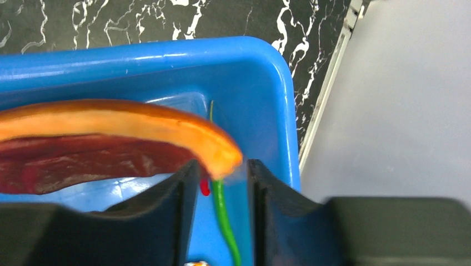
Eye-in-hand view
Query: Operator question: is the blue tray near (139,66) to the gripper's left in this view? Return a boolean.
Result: True
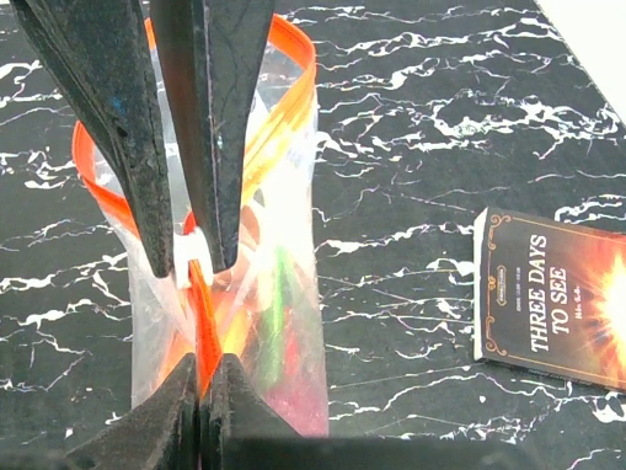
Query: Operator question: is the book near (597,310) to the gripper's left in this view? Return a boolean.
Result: False
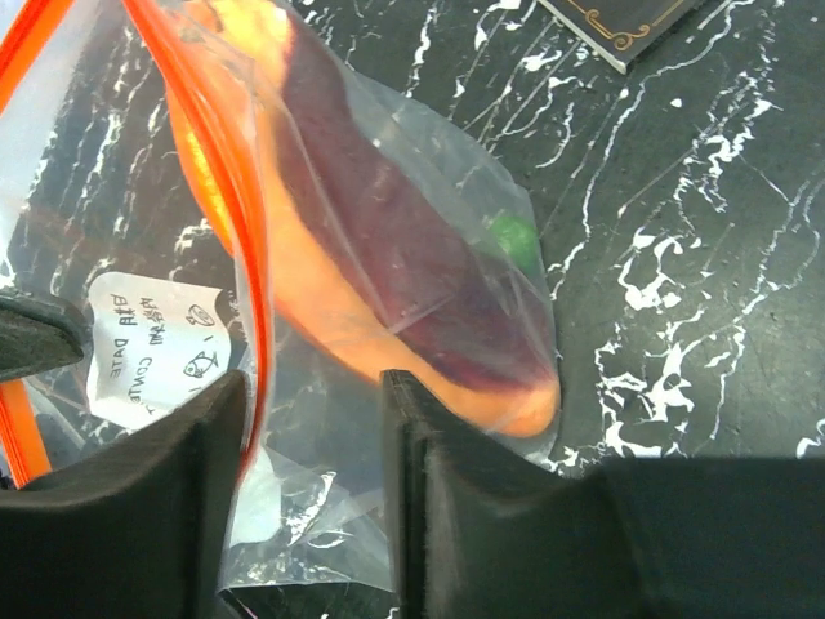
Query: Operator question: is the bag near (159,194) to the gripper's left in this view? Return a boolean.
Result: True
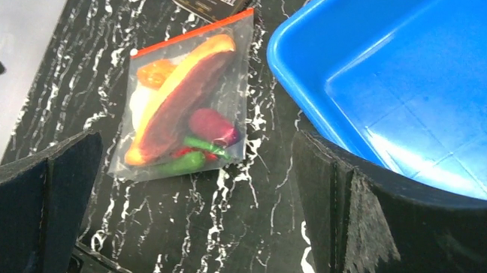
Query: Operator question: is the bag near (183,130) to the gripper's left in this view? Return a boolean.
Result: True
